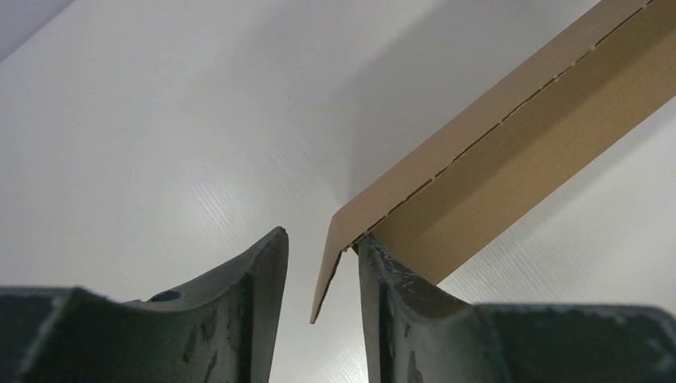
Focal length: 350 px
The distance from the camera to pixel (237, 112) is 14.8 inches.
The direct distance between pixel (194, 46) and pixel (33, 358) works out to 16.3 inches.
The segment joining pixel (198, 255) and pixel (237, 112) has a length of 6.4 inches.
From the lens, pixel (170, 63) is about 15.1 inches away.
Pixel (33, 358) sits 1.2 inches from the camera.
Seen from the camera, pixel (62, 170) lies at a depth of 15.4 inches.
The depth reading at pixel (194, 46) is 15.0 inches.
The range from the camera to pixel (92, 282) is 15.1 inches.
